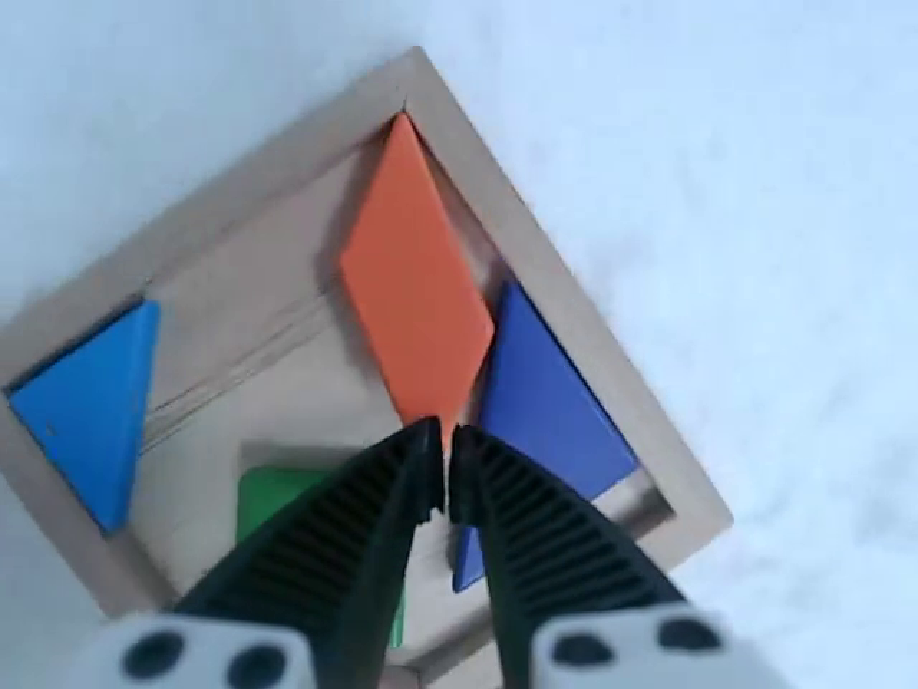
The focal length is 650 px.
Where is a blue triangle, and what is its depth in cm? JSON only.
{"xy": [540, 408], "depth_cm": 14.0}
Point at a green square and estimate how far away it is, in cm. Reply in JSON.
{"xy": [268, 488], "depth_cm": 13.8}
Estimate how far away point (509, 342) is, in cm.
13.9
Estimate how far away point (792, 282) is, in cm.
13.9
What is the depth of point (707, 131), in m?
0.134
